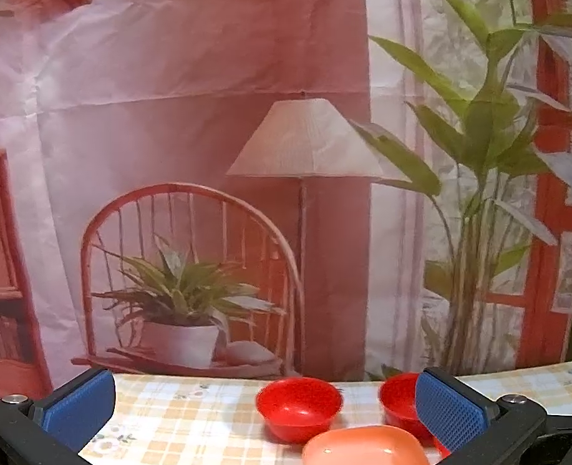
* **nearer the camera, the printed backdrop @ [211, 120] or the table @ [179, 439]:** The table.
* **more distant of point [332, 374] / point [472, 102]:** Point [332, 374].
* **point [185, 322] vs point [266, 448] farther:** Point [185, 322].
* **depth at point [531, 261]:** 69.0 centimetres.
* **point [263, 77] depth value:** 65.9 centimetres.
* **distance camera to point [450, 346]:** 74.3 centimetres.
